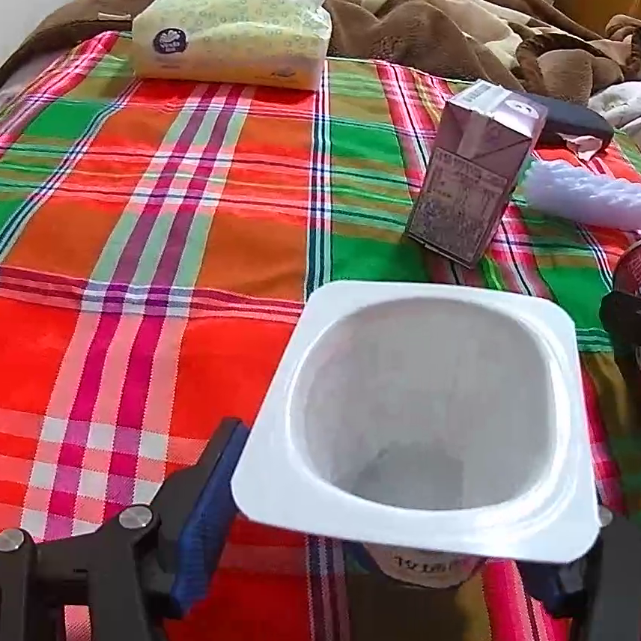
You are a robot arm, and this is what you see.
Input: Under the rule 'ignore the empty white yogurt cup unless it is the nearer of it and the white foam strip to the lens', is the empty white yogurt cup ignored?
Output: no
Input: If the tissue pack and the empty white yogurt cup were both pushed rightward across the camera's view, which of the empty white yogurt cup or the tissue pack would be in the lead?
Output: the empty white yogurt cup
Input: A list sorted from nearest to farthest from the camera puts the empty white yogurt cup before the tissue pack. Is that order correct or wrong?
Output: correct
Input: Would the centre of the photo get closer to the empty white yogurt cup if the empty white yogurt cup were nudged slightly rightward?
Output: no
